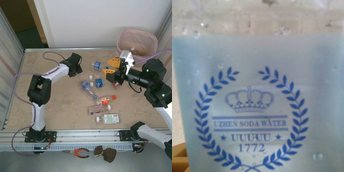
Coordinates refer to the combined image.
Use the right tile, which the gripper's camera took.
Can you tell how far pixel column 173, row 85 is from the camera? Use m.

0.136 metres

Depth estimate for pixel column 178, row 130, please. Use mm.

137 millimetres

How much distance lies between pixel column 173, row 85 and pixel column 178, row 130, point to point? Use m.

0.043 metres

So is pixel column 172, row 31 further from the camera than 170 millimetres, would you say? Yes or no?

no

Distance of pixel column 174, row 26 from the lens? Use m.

0.136 metres

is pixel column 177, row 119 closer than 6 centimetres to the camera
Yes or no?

no

